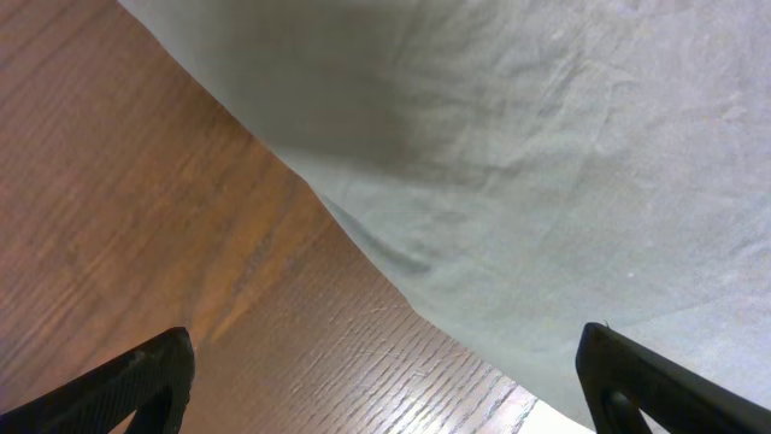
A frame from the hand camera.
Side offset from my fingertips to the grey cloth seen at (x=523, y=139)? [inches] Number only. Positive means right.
2.6
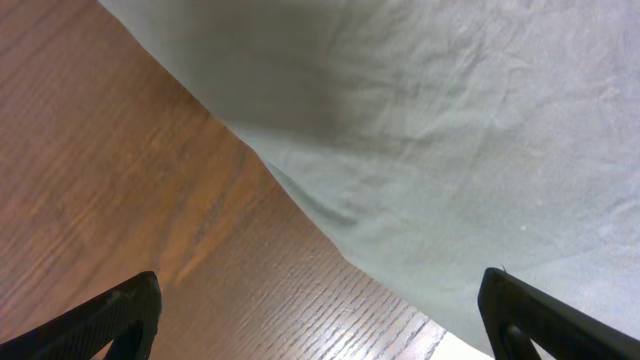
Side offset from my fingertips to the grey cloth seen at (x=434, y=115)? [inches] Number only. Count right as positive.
2.6
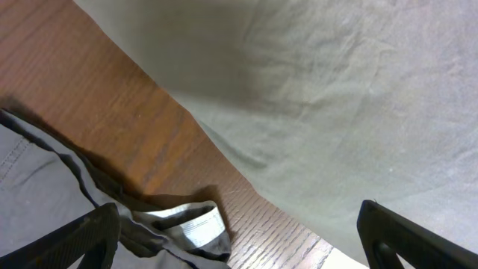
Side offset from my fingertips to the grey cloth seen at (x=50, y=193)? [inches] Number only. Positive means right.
-7.5
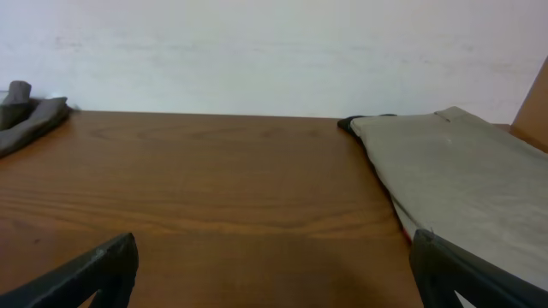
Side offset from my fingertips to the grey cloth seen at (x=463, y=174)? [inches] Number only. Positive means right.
9.7
